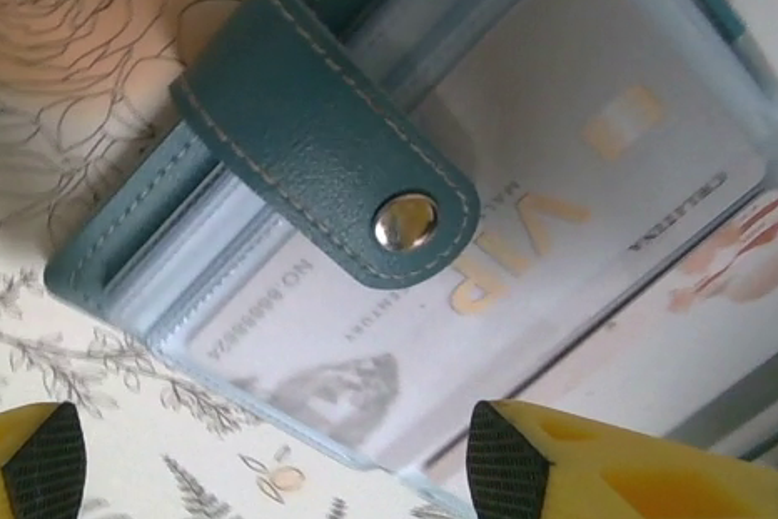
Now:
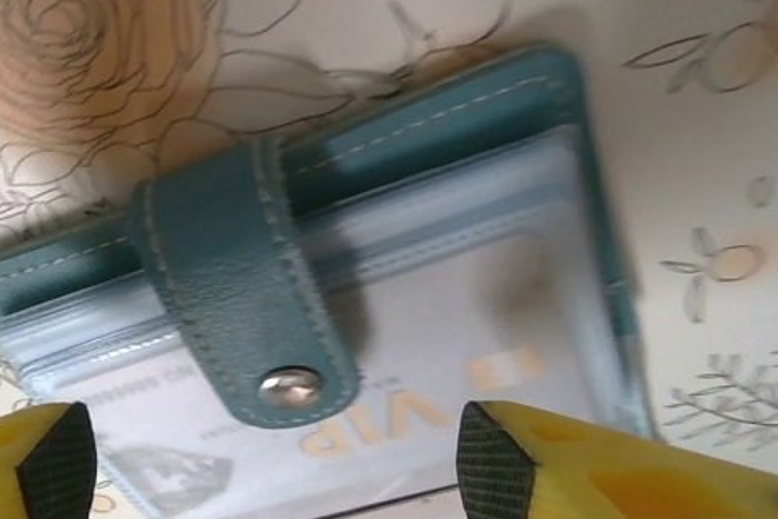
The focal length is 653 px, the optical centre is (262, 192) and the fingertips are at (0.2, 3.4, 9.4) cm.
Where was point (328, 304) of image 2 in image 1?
[410, 120]
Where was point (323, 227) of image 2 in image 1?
[367, 38]
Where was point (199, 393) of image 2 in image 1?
[325, 286]
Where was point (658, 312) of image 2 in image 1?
[758, 4]
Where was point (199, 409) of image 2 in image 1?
[332, 306]
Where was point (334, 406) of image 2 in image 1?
[462, 232]
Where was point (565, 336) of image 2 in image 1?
[669, 54]
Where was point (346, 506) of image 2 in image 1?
[529, 367]
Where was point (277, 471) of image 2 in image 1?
[441, 347]
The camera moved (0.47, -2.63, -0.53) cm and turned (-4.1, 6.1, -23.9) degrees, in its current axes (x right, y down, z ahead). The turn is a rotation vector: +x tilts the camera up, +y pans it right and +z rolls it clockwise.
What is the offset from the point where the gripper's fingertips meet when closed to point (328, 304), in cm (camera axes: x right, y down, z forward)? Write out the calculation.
In image 1: (410, 120)
Lens distortion: small
Without the rotation = (410, 120) rotated by (4.1, -6.1, 23.9) degrees = (367, 127)
Shift in y = 127 - 304 = -177 px
Pixels from centre = 127 - 192 = -65 px
Depth = (focal length * move down - pixels from centre * move ahead) / shift = (653 * (-2.63) - (-65) * (-0.53)) / (-177) = (-1717.39 - 34.45) / (-177) = -1751.84 / (-177) = 9.9 cm
Right of the camera = (x - centre x) * depth / focal length = (328 - 262) * 9.9 / 653 = 1.0 cm
Down from the camera = (y - centre y) * depth / focal length = (304 - 192) * 9.9 / 653 = 1.7 cm
From the fingertips = (right, down, depth) - fingertips = (1.0, 1.7, 9.9) - (0.2, 3.4, 9.4) = (0.8, -1.7, 0.5) cm
Between the fingers? maybe
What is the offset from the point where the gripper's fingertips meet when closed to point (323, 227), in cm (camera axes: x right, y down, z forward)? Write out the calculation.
In image 1: (367, 38)
Lens distortion: small
Without the rotation = (367, 38) rotated by (4.1, -6.1, 23.9) degrees = (363, 34)
Shift in y = 34 - 227 = -193 px
Pixels from centre = 34 - 192 = -158 px
Depth = (focal length * move down - pixels from centre * move ahead) / shift = (653 * (-2.63) - (-158) * (-0.53)) / (-193) = (-1717.39 - 83.74) / (-193) = -1801.13 / (-193) = 9.3 cm
Right of the camera = (x - centre x) * depth / focal length = (323 - 262) * 9.3 / 653 = 0.9 cm
Down from the camera = (y - centre y) * depth / focal length = (227 - 192) * 9.3 / 653 = 0.5 cm
From the fingertips = (right, down, depth) - fingertips = (0.9, 0.5, 9.3) - (0.2, 3.4, 9.4) = (0.7, -2.9, -0.1) cm
Between the fingers? no
